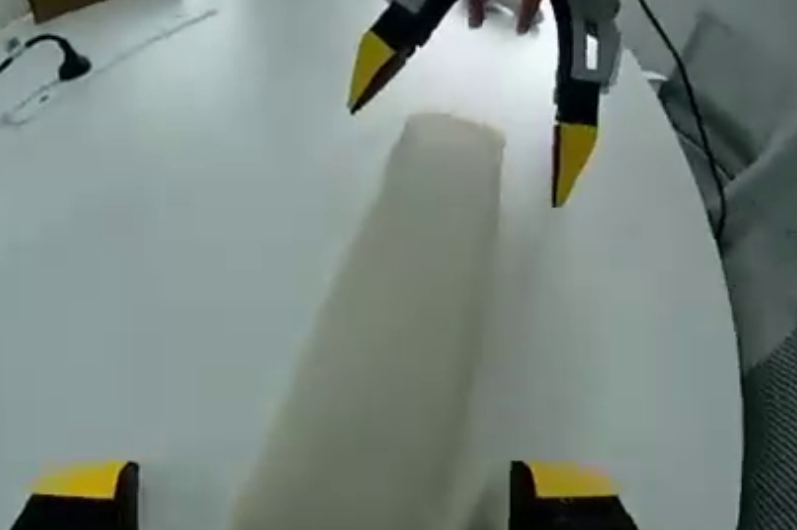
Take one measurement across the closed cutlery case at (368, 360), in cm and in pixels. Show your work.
Actual size ≈ 6.7 cm
Opposite edges: (305, 342), (471, 389)
Size in pixels = √((471 − 305)² + (389 − 342)²) = 173 px
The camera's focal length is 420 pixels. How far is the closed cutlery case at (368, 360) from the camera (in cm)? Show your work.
Depth = focal length × actual size / size in pixels = 420 × 6.7 / 173 = 16.3 cm
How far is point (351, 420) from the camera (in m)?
0.141
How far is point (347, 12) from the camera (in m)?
0.441
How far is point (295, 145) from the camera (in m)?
0.249
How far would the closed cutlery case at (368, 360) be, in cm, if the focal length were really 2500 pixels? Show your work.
Depth = focal length × actual size / size in pixels = 2500 × 6.7 / 173 = 96.8 cm
